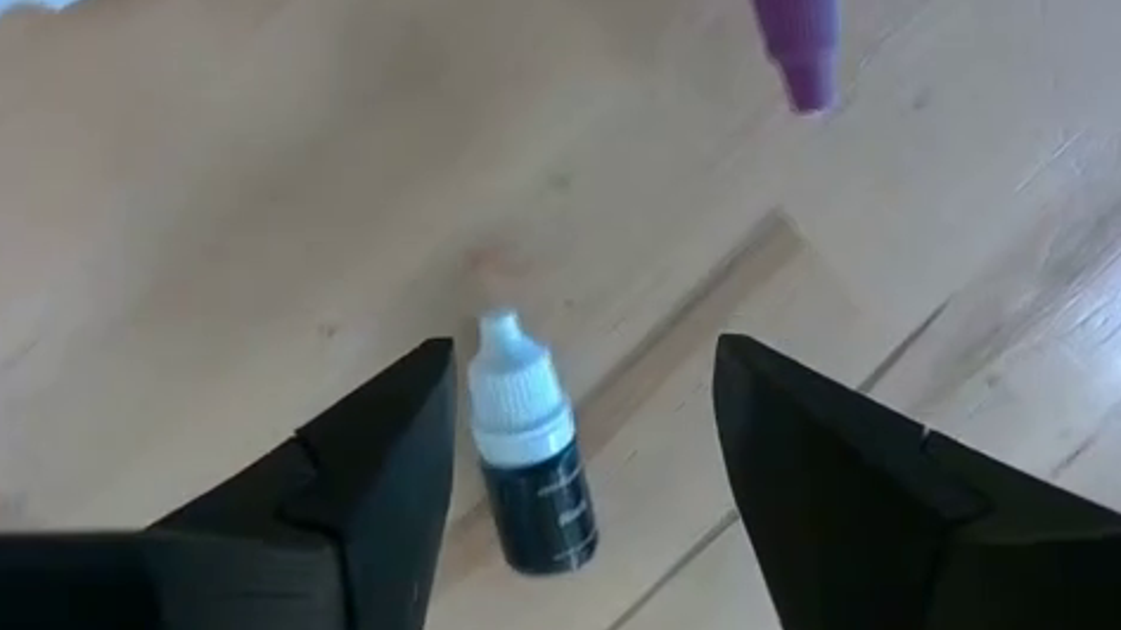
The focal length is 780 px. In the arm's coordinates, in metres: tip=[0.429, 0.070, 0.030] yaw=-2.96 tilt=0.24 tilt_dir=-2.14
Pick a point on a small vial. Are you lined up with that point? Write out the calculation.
Small vial: pixel (529, 451)
Spot straight below the gripper: (552, 309)
Gap right in the image: about -0.007 m
Gap up in the image: about -0.020 m
Image right, in the arm's axes = (cos(yaw), sin(yaw)) = (cos(-2.96), sin(-2.96)) = (-0.984, -0.181)
Image up, in the arm's axes = (-sin(yaw), cos(yaw)) = (0.181, -0.984)
Move = gap right * image right + gap up * image up = -0.007 * (-0.984, -0.181) + (-0.020) * (0.181, -0.984) = (0.003, 0.021) m
Goal = tip + move = (0.429, 0.070) + (0.003, 0.021) = (0.432, 0.091) m
Distance to move = sqrt(0.003^2 + 0.021^2) = 0.021 m
Lined up (within 0.02 m)? 0.021 >= 0.02, so no
